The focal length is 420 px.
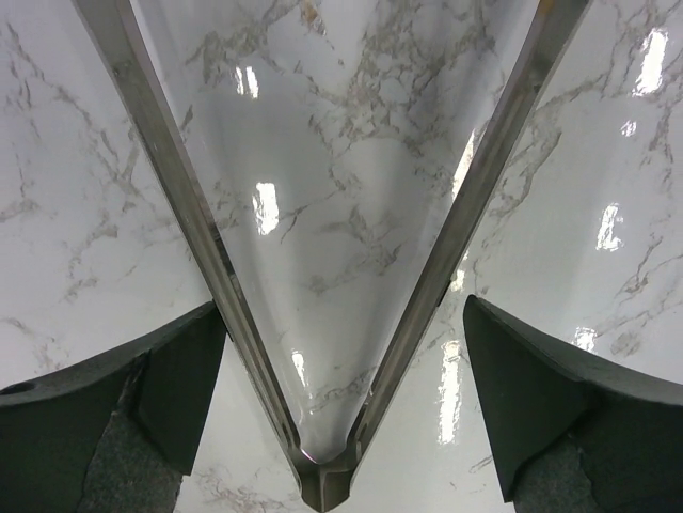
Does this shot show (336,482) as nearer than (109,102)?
No

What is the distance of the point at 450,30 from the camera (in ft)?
0.400

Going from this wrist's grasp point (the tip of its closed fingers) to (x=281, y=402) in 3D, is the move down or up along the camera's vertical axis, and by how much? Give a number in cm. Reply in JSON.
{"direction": "down", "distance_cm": 4.6}

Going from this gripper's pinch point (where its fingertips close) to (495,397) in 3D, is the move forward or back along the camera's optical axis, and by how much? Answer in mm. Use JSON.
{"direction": "back", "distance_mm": 30}

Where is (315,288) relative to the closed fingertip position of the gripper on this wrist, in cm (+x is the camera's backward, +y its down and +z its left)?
(-1.2, -0.7, 1.1)

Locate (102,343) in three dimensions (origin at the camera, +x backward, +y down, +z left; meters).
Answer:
(-0.171, 0.035, 0.101)

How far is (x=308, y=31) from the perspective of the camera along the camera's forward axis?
0.398 feet

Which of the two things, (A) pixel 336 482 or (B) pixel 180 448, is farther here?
(A) pixel 336 482

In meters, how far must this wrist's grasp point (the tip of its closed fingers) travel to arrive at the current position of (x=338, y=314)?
0.018

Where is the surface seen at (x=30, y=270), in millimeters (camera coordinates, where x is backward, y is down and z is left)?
(-155, 5, 118)

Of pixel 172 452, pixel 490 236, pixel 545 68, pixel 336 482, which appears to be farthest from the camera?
pixel 336 482

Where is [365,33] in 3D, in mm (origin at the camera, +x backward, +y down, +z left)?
(-122, -66, -5)

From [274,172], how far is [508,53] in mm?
81

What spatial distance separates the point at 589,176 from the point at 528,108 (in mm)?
34

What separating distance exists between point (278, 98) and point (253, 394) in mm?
125

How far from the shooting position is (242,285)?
0.524ft

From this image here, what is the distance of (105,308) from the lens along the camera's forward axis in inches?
6.41

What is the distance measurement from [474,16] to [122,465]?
143 millimetres

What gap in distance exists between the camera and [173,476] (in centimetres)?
10.6

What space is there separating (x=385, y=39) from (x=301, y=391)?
5.59 inches

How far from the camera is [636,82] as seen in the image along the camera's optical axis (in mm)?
130

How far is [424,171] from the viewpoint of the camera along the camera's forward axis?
141 mm

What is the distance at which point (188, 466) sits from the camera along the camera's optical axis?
0.116 metres

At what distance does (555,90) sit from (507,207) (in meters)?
0.040

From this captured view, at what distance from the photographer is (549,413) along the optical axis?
0.290ft

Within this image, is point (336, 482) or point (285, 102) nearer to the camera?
point (285, 102)

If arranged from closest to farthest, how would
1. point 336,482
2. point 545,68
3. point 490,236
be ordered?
point 545,68, point 490,236, point 336,482
